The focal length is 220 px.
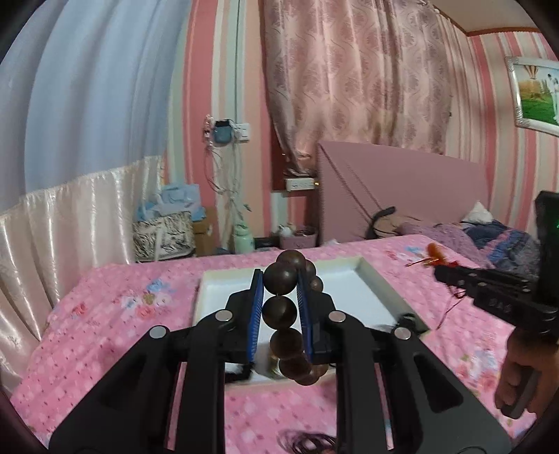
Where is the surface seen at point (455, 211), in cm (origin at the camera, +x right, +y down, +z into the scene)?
(143.3, -9.1, 131.4)

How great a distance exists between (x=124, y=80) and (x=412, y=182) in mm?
1513

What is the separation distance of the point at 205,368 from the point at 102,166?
0.60m

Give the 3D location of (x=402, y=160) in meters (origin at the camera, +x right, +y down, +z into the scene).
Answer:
(0.773, -0.388, 1.151)

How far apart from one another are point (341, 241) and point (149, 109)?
1.17 meters

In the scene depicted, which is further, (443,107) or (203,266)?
(443,107)

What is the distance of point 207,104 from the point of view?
905 mm

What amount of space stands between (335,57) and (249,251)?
1167mm

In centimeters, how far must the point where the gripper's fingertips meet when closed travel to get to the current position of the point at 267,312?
2.8

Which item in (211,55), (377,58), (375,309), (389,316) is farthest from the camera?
(377,58)

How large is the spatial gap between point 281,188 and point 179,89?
759 millimetres

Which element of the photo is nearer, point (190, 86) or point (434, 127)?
point (190, 86)

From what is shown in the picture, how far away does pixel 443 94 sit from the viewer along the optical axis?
104.9 centimetres

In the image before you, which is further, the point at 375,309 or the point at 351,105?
the point at 351,105

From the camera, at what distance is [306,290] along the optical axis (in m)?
0.10

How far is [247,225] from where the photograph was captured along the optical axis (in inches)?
45.28

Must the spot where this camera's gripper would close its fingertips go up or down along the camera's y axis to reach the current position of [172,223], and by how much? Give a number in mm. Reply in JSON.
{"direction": "up", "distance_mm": 34}

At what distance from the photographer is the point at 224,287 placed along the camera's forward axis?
1.278 ft

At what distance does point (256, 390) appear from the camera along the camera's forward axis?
0.19 meters

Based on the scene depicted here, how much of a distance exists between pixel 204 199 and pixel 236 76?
2.164 feet

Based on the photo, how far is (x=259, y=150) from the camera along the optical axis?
1039mm

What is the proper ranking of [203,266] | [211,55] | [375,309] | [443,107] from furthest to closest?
1. [443,107]
2. [211,55]
3. [203,266]
4. [375,309]

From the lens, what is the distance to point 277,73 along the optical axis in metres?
0.84

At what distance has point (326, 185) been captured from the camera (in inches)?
41.12

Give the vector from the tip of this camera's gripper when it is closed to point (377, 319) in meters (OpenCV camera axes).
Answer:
(0.162, 0.124, 0.175)

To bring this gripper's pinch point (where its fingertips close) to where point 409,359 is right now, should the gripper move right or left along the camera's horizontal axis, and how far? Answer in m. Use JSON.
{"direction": "right", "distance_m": 0.040}

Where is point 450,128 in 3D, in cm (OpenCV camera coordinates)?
(136.6, -75.4, 118.5)
